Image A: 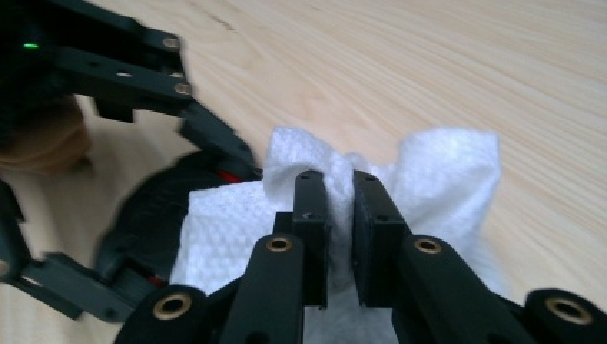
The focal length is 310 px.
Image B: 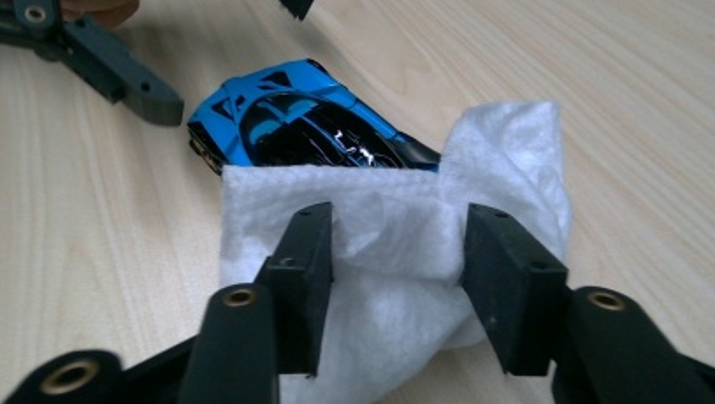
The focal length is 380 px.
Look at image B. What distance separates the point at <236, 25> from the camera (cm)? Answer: 24.2 centimeters.
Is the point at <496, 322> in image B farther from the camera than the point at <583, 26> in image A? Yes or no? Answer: No.
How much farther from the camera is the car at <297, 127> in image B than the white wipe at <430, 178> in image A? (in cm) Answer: 5.7 centimeters.
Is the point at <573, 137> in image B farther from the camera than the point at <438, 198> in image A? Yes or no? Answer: Yes.
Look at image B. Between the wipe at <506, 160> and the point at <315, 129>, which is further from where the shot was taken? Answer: The point at <315, 129>.
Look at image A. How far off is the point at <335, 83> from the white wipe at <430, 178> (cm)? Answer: 14.5 centimeters.
